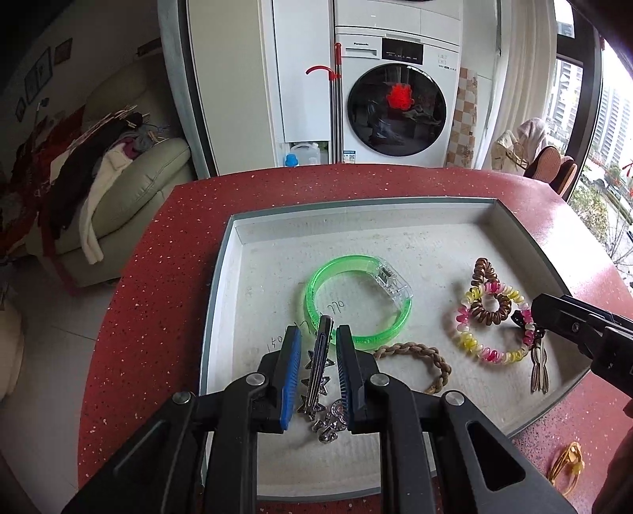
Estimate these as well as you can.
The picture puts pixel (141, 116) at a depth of 0.71 m.
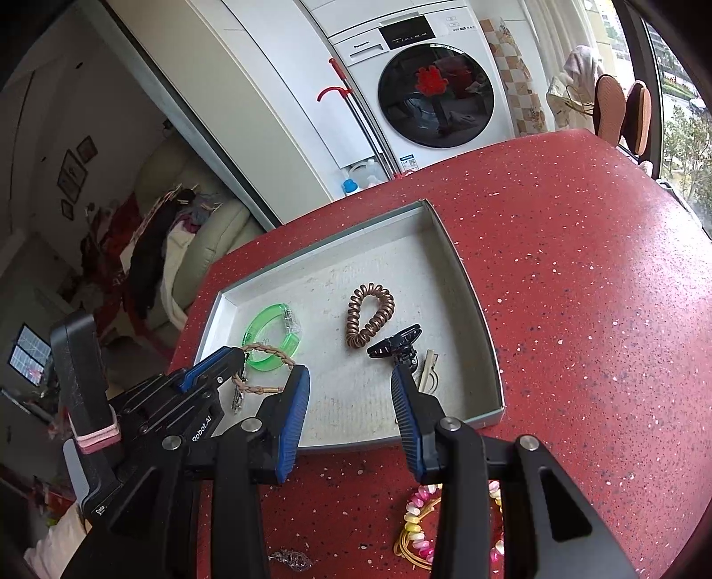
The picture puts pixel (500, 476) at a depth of 0.06 m.
